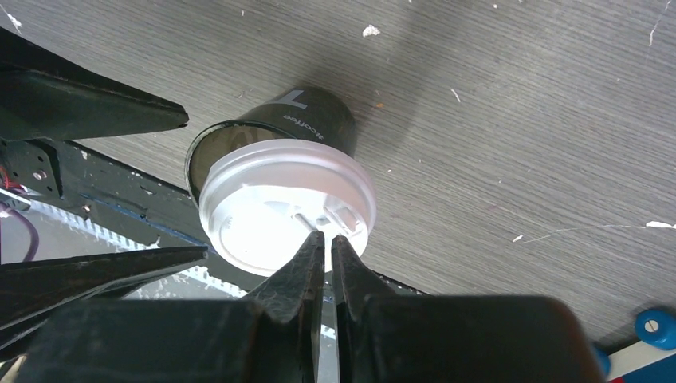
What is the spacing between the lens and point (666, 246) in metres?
0.235

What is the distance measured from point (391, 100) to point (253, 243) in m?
0.129

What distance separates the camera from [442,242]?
11.15 inches

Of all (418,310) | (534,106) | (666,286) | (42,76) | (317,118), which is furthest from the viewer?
(666,286)

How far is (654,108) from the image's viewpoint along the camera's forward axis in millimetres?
190

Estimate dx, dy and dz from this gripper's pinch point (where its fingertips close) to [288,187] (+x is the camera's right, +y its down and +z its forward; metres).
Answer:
(-0.015, -0.022, -0.008)

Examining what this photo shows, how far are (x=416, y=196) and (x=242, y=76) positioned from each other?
0.155 metres

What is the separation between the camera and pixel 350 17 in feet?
0.667

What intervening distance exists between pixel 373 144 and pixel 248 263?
0.408 ft

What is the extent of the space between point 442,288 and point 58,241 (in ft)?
1.543

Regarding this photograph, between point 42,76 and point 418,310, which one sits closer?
point 418,310

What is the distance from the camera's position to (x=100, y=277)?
11.5 cm

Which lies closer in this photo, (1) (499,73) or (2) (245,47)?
(1) (499,73)

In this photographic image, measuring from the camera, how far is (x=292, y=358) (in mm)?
58

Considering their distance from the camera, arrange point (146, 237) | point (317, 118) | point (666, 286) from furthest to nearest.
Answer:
point (146, 237) → point (666, 286) → point (317, 118)

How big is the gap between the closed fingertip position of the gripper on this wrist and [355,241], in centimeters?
1.7

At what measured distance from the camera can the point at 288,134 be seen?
0.157m

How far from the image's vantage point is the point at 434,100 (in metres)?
0.218

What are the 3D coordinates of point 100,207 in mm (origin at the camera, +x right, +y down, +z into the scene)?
(-253, 13, 371)

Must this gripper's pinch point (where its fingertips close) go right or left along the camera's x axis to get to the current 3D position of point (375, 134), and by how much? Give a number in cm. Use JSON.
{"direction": "right", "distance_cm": 3.3}

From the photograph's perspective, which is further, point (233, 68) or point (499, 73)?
point (233, 68)

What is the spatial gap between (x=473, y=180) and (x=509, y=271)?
0.310 feet

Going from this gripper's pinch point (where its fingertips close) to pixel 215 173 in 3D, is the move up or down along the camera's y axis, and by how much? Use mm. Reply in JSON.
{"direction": "up", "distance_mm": 28}

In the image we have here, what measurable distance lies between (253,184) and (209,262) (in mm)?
268

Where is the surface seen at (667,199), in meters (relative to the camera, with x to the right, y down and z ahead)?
(0.212, 0.002, 0.216)

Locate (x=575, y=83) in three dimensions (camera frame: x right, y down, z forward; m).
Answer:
(0.136, -0.064, 0.193)

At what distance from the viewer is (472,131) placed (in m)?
0.224
